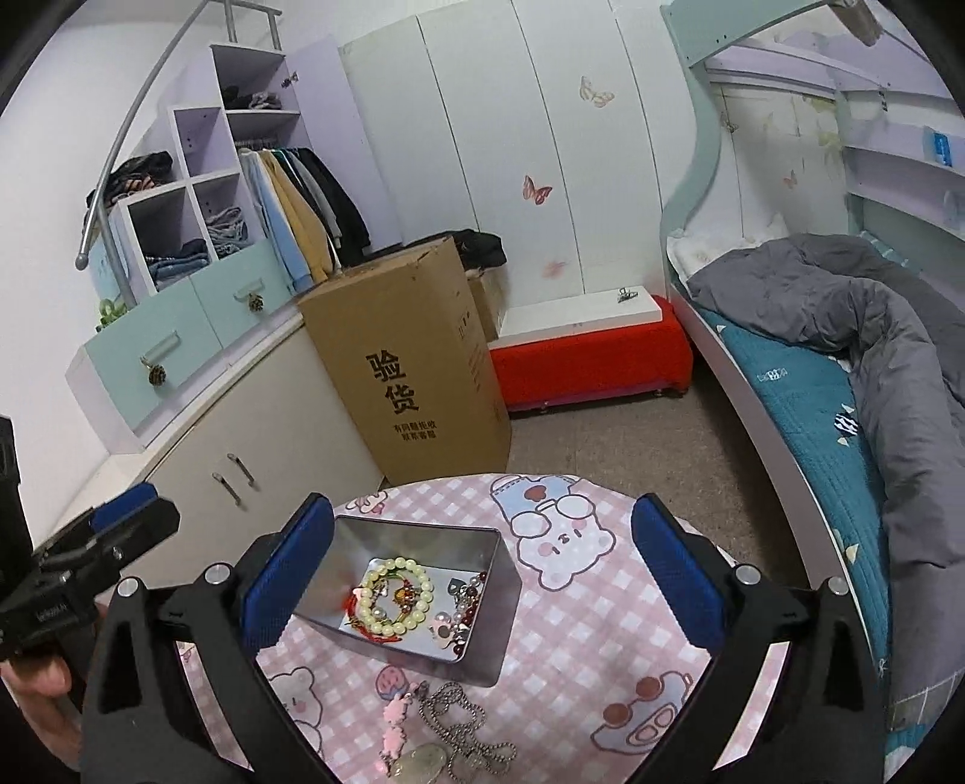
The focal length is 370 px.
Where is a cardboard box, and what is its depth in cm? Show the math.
Location: (484, 281)
Edges: (482, 269), (498, 334)
Size in pixels = √((498 - 482)² + (334 - 269)²) = 67 px
Actual size ≈ 26.1 cm
Distance = focal length · actual size / size in pixels = 370 · 26.1 / 67 = 144.1 cm
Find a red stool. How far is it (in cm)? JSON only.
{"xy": [645, 357], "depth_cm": 130.7}
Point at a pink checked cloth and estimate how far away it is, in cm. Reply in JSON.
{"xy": [601, 668], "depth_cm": 18.1}
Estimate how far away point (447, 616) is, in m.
0.244
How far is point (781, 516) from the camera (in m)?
0.796
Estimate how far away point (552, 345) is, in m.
1.343
